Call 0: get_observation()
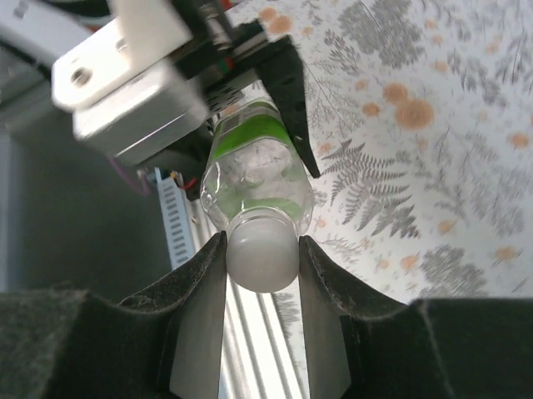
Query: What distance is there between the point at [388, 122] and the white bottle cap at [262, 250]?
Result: Approximately 36.4 centimetres.
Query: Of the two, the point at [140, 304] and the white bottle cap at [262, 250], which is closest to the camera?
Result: The nearer one is the point at [140, 304].
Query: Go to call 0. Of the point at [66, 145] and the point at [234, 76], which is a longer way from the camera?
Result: the point at [66, 145]
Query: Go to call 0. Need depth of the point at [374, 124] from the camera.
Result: Close to 44.2 centimetres.
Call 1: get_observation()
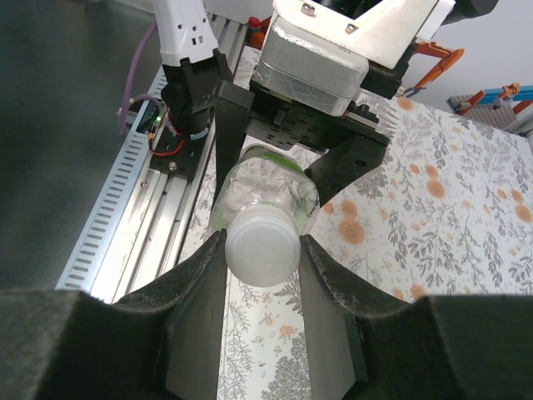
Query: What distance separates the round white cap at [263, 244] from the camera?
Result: Roughly 13.7 centimetres.
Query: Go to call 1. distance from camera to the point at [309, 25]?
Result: 12.5 centimetres from the camera.
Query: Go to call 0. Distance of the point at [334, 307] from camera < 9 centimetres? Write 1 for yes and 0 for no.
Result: 1
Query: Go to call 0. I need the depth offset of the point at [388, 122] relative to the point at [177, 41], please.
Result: Something like 33.6 centimetres.
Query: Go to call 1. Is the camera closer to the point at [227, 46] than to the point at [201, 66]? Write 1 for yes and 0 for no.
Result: 0
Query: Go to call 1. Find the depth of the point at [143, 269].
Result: About 43.4 centimetres from the camera.
